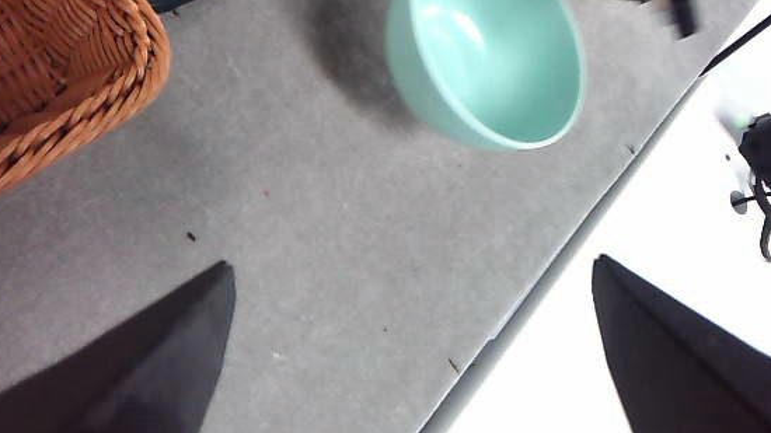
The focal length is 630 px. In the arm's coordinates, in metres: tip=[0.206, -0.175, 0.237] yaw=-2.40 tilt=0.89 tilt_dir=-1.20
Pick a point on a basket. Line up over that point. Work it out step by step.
Basket: at (63, 51)
Where the gripper would land: (232, 368)
Gap right in the image ≈ -0.097 m
Gap up in the image ≈ 0.132 m
Image right, in the arm's axes = (cos(yaw), sin(yaw)) = (cos(-2.40), sin(-2.40)) = (-0.737, -0.675)
Image up, in the arm's axes = (-sin(yaw), cos(yaw)) = (0.675, -0.737)
Move = gap right · image right + gap up · image up = -0.097 · (-0.737, -0.675) + 0.132 · (0.675, -0.737) = (0.161, -0.032) m
Target = tip + move = (0.206, -0.175) + (0.161, -0.032) = (0.367, -0.207) m
Distance to move = √(0.161² + (-0.032)²) = 0.164 m
Lined up before moving (within 0.02 m)? 0.164 ≥ 0.02, so no
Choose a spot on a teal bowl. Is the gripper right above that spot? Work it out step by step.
Teal bowl: at (484, 51)
Where the gripper would land: (232, 368)
Gap right in the image ≈ 0.126 m
Gap up in the image ≈ 0.185 m
Image right, in the arm's axes = (cos(yaw), sin(yaw)) = (cos(-2.40), sin(-2.40)) = (-0.737, -0.675)
Image up, in the arm's axes = (-sin(yaw), cos(yaw)) = (0.675, -0.737)
Move = gap right · image right + gap up · image up = 0.126 · (-0.737, -0.675) + 0.185 · (0.675, -0.737) = (0.032, -0.221) m
Target = tip + move = (0.206, -0.175) + (0.032, -0.221) = (0.238, -0.396) m
Distance to move = √(0.032² + (-0.221)²) = 0.223 m
Lined up (within 0.02 m)? 0.223 ≥ 0.02, so no
